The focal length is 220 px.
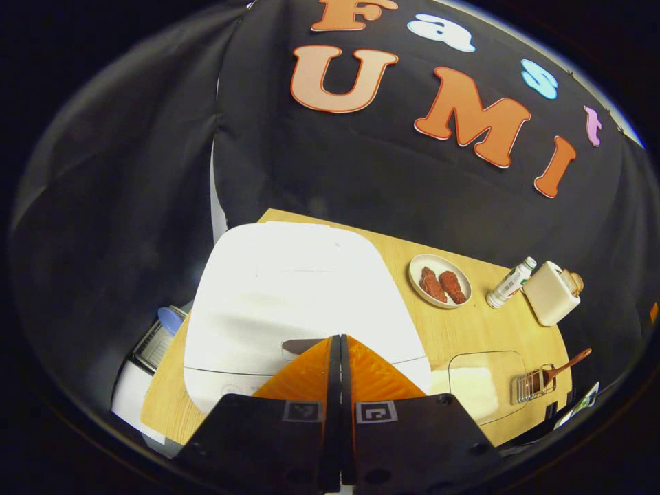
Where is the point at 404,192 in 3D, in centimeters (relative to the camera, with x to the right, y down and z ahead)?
(23.1, -19.7, 64.0)

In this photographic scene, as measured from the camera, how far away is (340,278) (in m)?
0.253

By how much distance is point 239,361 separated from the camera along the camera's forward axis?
0.148 m

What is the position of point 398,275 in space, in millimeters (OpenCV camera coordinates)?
(172, 80, 533)

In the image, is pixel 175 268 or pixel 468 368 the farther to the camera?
pixel 175 268

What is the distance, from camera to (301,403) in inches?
2.55

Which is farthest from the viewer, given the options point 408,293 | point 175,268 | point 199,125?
point 175,268

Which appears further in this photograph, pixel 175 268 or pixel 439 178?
pixel 175 268

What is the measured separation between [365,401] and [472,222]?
75.8 centimetres

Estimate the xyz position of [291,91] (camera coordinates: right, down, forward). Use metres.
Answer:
(-0.121, -0.532, 0.499)

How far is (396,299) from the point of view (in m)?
0.236

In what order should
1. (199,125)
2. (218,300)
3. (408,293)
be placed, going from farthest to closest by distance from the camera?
(199,125)
(408,293)
(218,300)

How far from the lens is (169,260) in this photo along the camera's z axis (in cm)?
70.4

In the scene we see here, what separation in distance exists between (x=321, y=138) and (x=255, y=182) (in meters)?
0.335

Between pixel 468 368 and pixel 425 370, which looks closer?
pixel 425 370

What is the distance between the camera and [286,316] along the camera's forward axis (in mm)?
199

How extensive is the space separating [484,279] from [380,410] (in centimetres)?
72.2

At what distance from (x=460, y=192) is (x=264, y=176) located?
26.70 inches

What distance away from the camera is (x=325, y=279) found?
0.814ft

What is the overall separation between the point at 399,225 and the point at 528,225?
51.8cm

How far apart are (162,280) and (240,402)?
2.947 feet

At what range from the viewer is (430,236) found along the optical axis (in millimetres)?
718

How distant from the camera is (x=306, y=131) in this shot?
58.6cm
